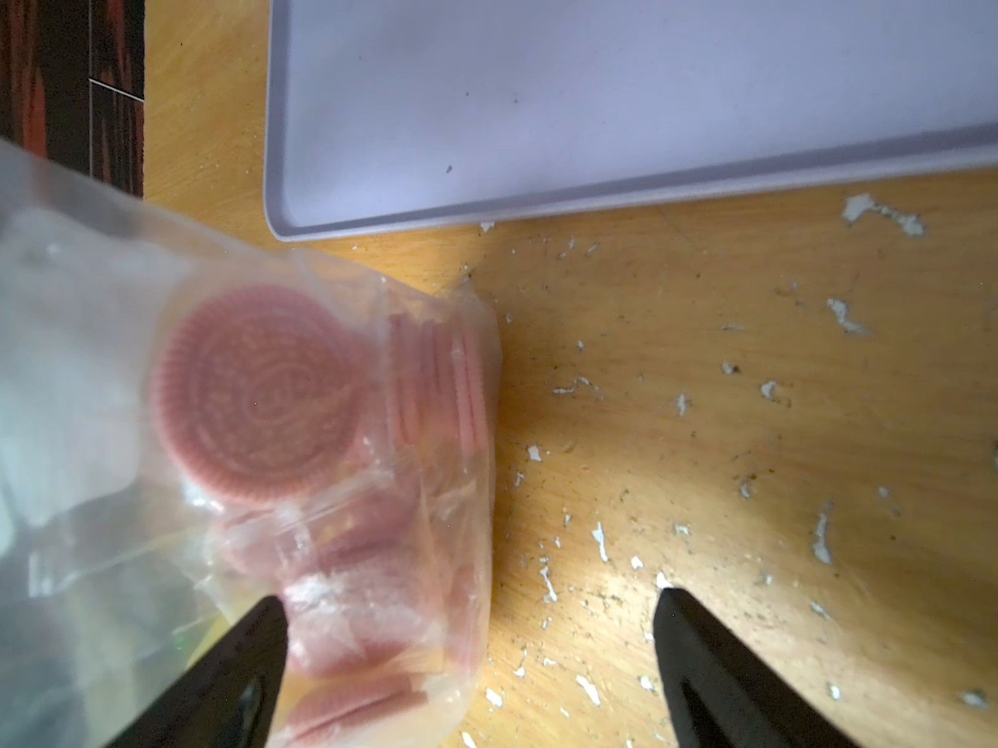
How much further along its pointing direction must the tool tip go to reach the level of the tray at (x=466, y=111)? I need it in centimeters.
15 cm
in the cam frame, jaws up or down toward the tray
Up
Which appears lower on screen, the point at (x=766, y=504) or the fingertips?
The fingertips
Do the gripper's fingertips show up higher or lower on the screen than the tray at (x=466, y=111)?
Lower
